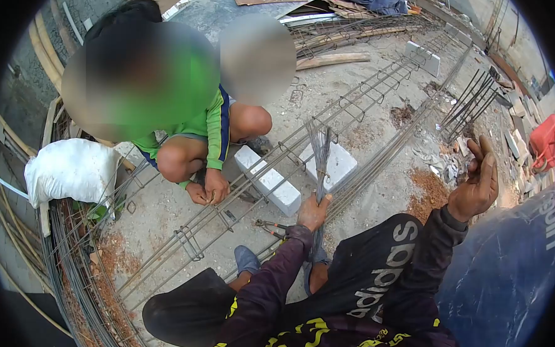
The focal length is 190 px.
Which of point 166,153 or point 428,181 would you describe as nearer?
point 166,153

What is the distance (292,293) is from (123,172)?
1417 mm

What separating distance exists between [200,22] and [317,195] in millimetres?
1709

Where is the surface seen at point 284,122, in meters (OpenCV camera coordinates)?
(0.038, -0.292, 1.077)

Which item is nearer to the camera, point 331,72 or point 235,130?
point 235,130

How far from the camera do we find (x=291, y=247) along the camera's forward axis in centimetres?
42.3

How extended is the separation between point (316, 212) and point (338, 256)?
0.593ft

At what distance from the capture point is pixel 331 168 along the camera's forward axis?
2.789ft

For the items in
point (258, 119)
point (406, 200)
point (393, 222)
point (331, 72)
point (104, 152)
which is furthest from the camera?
point (331, 72)

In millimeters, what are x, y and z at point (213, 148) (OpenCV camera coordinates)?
(-229, -93, 662)

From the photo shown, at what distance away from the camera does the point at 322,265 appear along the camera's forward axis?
0.592m

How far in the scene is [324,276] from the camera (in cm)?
57.2

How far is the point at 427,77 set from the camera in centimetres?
117.0

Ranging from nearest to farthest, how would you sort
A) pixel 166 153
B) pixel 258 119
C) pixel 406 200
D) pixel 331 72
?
pixel 166 153
pixel 258 119
pixel 406 200
pixel 331 72

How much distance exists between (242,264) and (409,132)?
113.2cm

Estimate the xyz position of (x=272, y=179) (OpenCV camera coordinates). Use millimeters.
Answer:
(-20, 21, 718)

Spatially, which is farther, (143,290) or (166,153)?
(143,290)

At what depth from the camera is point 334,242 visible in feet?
2.421

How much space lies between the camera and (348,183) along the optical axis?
0.852 metres

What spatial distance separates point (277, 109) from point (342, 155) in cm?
50.0

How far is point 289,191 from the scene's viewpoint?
0.690 m

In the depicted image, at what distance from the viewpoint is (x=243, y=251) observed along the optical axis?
0.747 meters

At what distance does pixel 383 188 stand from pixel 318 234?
1.593ft
